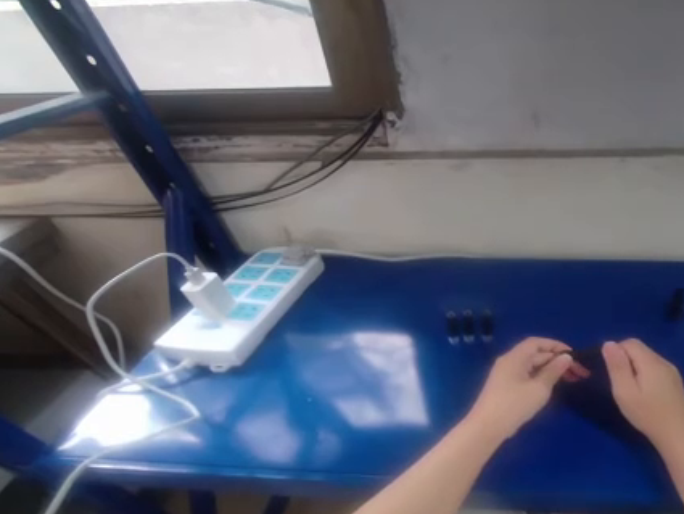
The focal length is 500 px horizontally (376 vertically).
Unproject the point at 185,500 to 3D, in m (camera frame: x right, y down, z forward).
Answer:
(-0.208, 0.446, 0.734)

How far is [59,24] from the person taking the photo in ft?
1.979

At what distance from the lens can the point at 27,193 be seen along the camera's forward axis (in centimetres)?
84.0

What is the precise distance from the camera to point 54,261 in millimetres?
920

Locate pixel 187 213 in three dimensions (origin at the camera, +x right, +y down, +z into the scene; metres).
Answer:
(-0.184, -0.069, 0.733)

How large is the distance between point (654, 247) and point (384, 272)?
352 millimetres

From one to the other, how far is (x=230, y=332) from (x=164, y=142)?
1.031 feet

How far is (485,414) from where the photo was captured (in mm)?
359

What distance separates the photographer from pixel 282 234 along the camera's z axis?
76.2 centimetres

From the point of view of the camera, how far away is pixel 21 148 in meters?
0.828

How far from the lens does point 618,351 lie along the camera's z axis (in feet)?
1.217

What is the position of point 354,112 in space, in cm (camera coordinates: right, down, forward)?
(2.2, -21.3, 60.9)

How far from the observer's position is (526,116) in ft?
1.810

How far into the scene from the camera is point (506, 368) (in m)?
0.394
